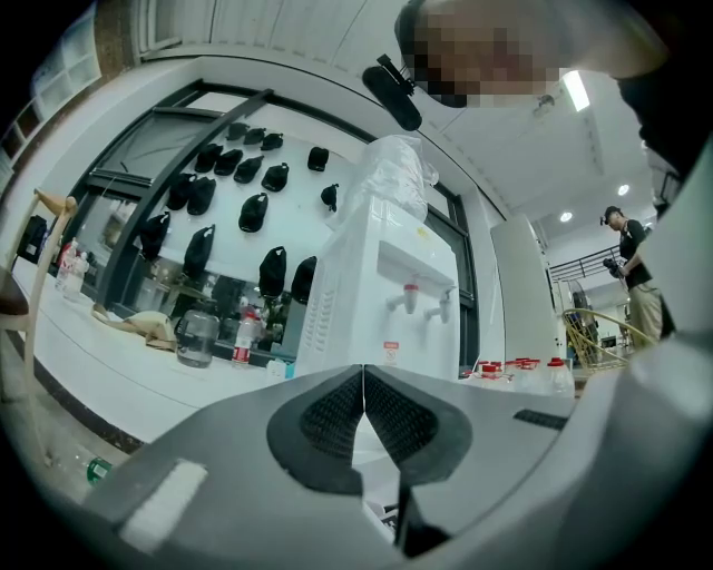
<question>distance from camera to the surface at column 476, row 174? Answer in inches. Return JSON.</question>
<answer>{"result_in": 71.1}</answer>
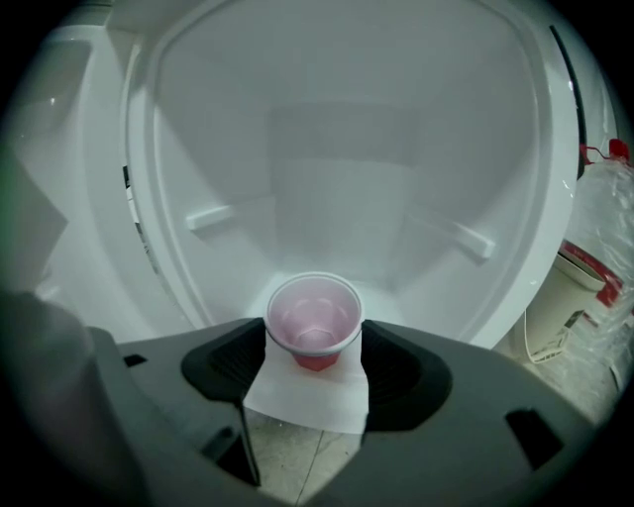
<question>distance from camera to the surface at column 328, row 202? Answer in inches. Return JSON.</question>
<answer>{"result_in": 10.2}</answer>
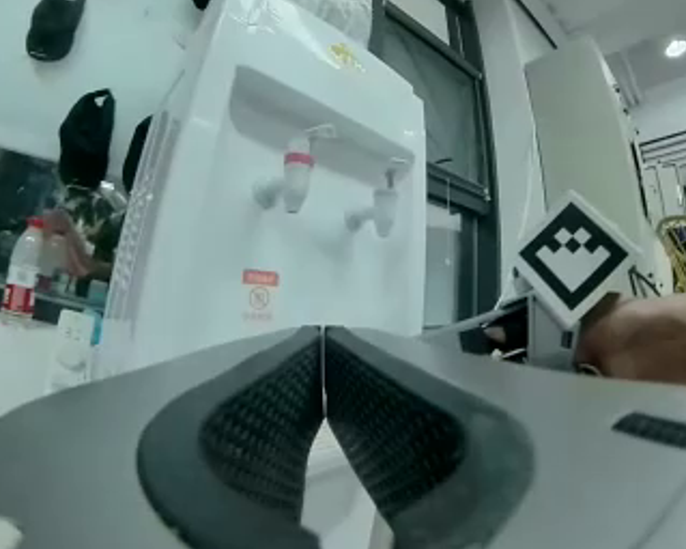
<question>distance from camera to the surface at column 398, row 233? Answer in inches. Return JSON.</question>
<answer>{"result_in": 14.8}</answer>
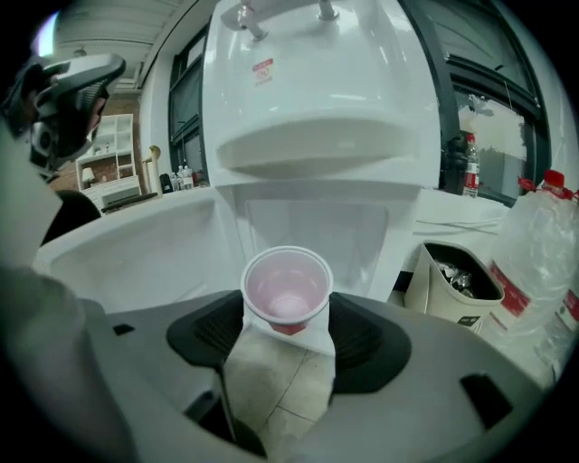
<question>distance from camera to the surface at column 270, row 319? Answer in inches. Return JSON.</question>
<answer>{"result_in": 2.8}</answer>
